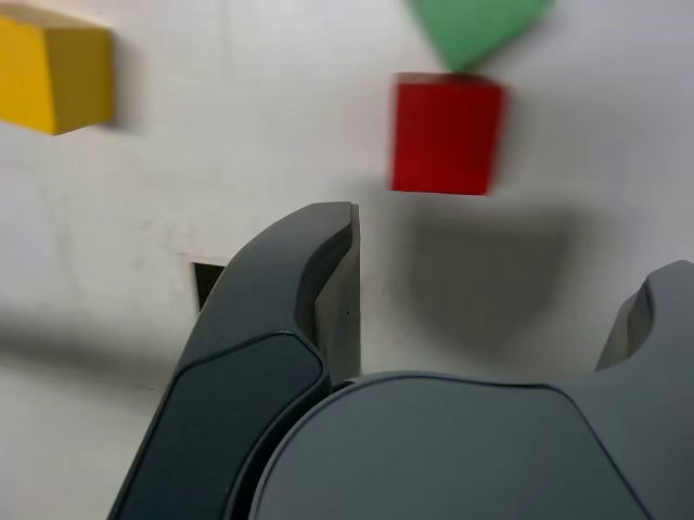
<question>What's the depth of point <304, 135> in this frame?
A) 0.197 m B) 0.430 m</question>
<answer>A) 0.197 m</answer>
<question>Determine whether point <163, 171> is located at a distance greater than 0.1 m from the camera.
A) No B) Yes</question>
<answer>B) Yes</answer>
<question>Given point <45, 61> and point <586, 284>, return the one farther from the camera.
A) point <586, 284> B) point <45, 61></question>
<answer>A) point <586, 284></answer>
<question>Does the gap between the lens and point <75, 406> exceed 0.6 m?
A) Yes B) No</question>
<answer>B) No</answer>
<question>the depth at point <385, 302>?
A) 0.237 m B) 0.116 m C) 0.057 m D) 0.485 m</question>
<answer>A) 0.237 m</answer>
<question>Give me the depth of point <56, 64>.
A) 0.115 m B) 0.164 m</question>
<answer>B) 0.164 m</answer>
